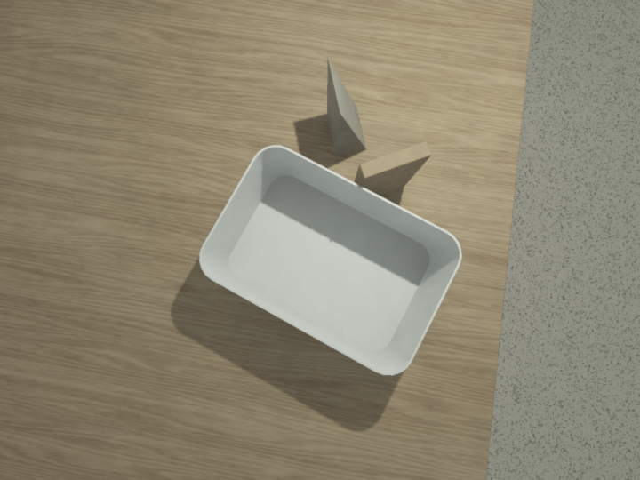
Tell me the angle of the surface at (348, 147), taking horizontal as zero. about 90 deg
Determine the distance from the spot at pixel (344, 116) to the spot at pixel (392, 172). about 102 millimeters
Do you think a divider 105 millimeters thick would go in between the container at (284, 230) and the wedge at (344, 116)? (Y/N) N
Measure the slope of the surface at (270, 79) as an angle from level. about 0 deg
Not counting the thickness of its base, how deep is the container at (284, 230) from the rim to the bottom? about 124 millimeters
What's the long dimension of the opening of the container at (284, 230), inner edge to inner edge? about 301 millimeters
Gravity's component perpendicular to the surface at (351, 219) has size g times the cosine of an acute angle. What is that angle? about 0 deg
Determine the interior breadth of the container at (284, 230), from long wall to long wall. about 197 millimeters
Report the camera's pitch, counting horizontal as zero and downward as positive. about 83 deg
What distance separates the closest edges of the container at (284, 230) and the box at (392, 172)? about 5 millimeters
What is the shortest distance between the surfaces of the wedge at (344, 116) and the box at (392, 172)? about 64 millimeters
